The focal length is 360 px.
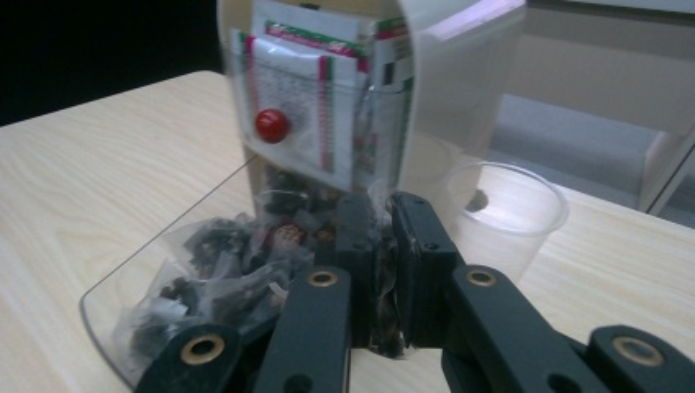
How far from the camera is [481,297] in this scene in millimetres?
65

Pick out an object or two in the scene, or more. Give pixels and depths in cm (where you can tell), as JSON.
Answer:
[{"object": "dispenser", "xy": [328, 99], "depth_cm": 16.0}, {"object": "clear plastic cup", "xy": [502, 216]}]

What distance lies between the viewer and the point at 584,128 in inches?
72.25

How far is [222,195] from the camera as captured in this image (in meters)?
0.24

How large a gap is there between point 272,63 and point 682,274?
1.153 feet

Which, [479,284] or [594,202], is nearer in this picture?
[479,284]

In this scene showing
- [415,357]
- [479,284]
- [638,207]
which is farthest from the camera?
[638,207]

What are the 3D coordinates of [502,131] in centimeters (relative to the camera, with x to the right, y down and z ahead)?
(78.2, -32.4, 178.6)

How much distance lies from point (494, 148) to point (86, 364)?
67.00 inches

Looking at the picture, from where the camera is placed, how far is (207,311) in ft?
0.63

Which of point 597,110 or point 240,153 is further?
point 597,110

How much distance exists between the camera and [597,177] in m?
1.48

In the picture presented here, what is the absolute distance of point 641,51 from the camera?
1079 mm

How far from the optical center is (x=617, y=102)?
1176 millimetres

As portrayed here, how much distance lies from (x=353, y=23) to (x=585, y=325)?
0.825ft

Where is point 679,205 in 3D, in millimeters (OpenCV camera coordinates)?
(1255, 35, 1336)

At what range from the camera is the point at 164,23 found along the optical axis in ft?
2.87

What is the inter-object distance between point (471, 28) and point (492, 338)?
159 millimetres
